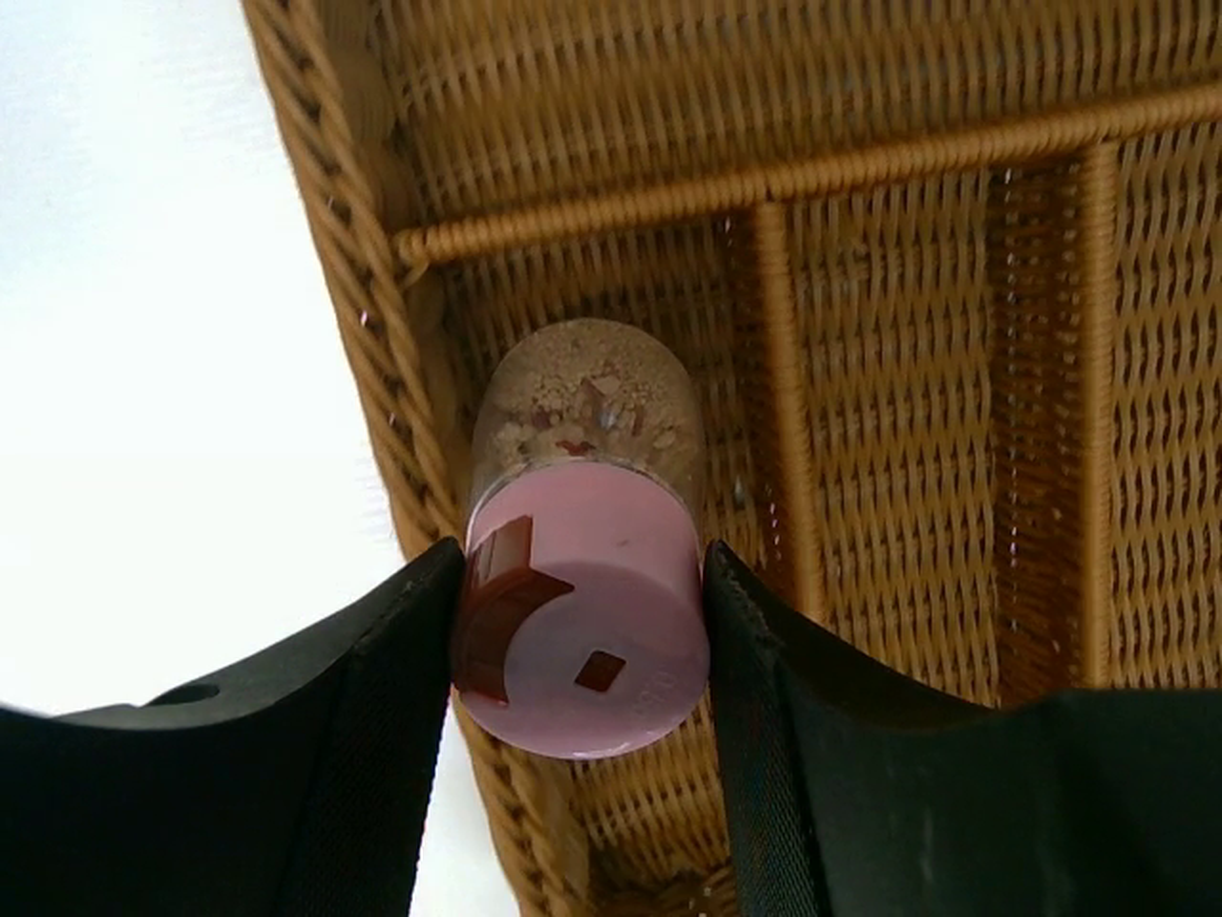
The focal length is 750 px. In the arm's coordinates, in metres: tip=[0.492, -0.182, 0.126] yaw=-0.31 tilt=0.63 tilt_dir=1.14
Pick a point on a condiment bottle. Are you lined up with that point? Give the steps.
Condiment bottle: pixel (579, 650)
Where the gripper would land, going straight down: (580, 549)
Offset right in the image ≈ -0.001 m
Offset up in the image ≈ -0.008 m
Image right, in the arm's axes = (cos(yaw), sin(yaw)) = (cos(-0.31), sin(-0.31)) = (0.952, -0.305)
Image up, in the arm's axes = (-sin(yaw), cos(yaw)) = (0.305, 0.952)
Move = offset right × image right + offset up × image up = -0.001 × (0.952, -0.305) + (-0.008) × (0.305, 0.952) = (-0.003, -0.007) m
Target = tip + move = (0.492, -0.182) + (-0.003, -0.007) = (0.489, -0.189) m
Length of the move = √((-0.003)² + (-0.007)²) = 0.008 m
Lined up (within 0.02 m)? 0.008 < 0.02, so yes
